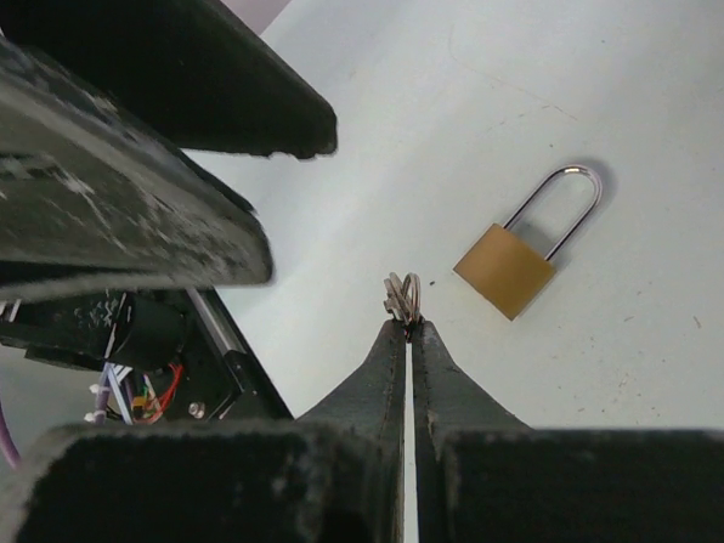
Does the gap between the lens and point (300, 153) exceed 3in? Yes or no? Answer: yes
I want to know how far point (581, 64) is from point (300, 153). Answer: around 13.3in
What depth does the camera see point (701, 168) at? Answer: around 12.3in
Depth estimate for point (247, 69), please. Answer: around 4.6in
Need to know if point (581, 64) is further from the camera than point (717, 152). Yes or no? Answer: yes
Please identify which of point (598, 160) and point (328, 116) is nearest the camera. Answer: point (328, 116)
